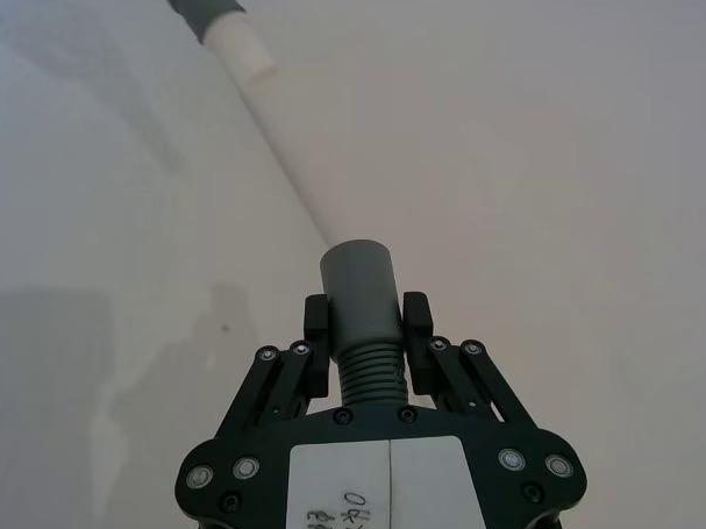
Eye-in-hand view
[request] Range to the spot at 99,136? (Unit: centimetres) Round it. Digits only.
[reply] 30
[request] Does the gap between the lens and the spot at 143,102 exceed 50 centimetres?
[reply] no
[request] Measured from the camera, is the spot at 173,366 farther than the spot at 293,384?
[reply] yes
